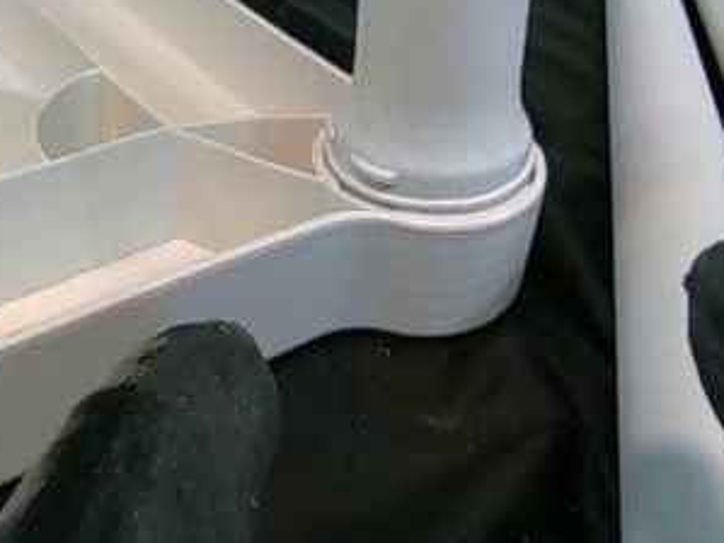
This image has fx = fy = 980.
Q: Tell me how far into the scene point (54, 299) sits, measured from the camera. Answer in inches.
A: 7.6
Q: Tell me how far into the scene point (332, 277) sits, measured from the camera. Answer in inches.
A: 7.3
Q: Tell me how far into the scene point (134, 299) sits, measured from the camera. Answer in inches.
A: 6.3
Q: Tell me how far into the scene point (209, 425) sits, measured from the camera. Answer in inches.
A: 3.2
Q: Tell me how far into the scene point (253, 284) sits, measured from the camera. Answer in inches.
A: 6.9
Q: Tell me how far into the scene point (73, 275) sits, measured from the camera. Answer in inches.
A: 7.9
